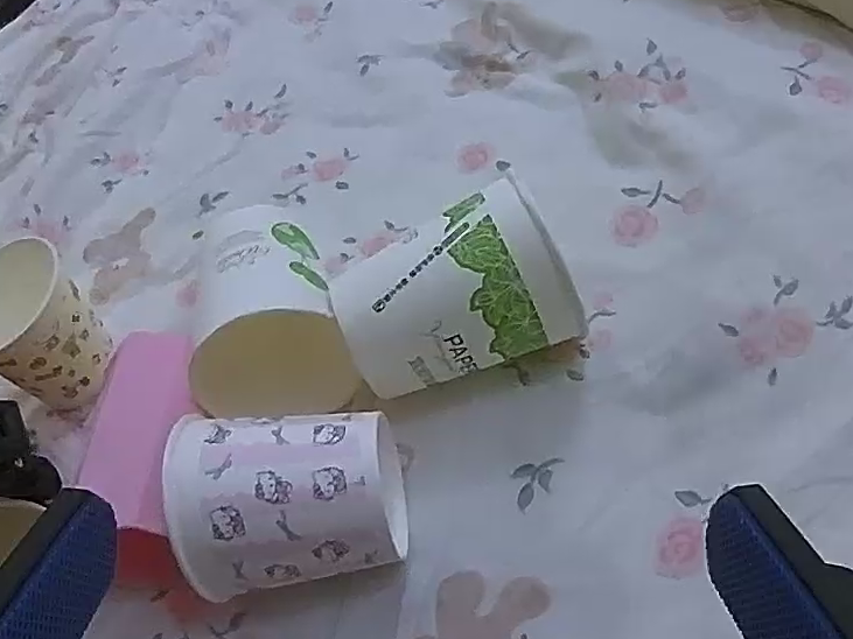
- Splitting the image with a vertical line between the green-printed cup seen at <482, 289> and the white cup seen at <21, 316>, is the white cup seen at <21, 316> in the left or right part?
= left
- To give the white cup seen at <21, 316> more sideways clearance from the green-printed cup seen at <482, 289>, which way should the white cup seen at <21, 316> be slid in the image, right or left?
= left
